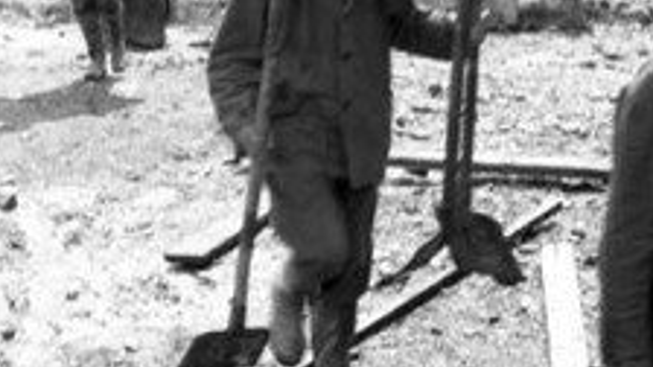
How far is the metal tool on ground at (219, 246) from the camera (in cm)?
765.2
